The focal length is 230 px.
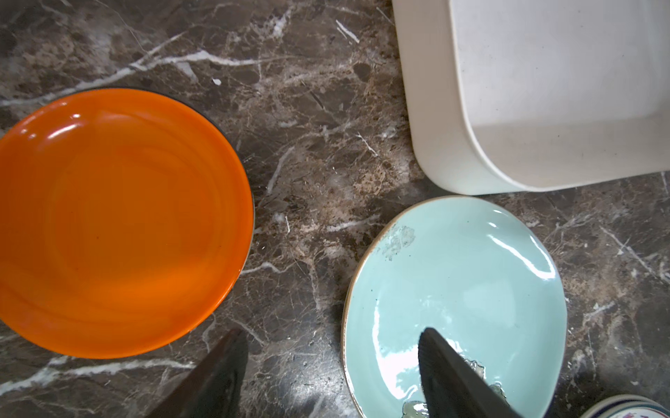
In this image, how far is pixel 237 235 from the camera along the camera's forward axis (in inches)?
6.07

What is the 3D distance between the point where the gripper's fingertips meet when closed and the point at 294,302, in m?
0.098

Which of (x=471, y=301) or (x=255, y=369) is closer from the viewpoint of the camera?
(x=255, y=369)

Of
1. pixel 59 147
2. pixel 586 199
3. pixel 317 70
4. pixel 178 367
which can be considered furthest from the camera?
pixel 586 199

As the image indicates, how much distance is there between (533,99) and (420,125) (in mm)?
153

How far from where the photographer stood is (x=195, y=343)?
17.1 centimetres

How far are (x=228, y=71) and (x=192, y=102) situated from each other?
0.120 feet

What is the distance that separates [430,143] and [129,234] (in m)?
0.215

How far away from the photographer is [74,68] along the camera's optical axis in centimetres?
16.8

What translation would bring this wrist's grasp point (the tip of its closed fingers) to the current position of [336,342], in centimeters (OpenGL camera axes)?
(0.4, -5.1, -9.7)

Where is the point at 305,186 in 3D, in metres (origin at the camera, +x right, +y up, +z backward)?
(-0.022, 0.017, -0.192)

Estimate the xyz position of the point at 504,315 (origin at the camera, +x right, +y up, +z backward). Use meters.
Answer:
(0.161, -0.093, -0.219)

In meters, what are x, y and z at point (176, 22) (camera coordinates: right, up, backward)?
(-0.121, 0.136, -0.182)

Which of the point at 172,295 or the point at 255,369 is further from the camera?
the point at 255,369

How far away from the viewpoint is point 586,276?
23.9 cm

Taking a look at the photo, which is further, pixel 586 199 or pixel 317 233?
pixel 586 199

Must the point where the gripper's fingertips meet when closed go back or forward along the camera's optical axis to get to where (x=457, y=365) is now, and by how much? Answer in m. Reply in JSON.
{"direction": "back", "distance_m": 0.022}

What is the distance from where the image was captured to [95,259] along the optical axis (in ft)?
0.489

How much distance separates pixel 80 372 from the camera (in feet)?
0.518

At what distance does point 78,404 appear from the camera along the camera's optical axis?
157 mm

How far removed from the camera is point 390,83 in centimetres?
21.1

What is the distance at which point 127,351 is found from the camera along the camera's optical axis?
0.136 metres

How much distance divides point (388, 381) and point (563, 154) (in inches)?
10.58

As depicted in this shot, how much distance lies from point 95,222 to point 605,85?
478mm

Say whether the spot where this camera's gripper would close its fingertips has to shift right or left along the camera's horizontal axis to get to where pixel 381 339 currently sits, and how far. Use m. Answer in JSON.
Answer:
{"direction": "right", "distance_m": 0.041}

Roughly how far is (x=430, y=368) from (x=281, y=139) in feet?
0.555

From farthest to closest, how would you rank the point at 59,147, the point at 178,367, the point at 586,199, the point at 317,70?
1. the point at 586,199
2. the point at 317,70
3. the point at 178,367
4. the point at 59,147
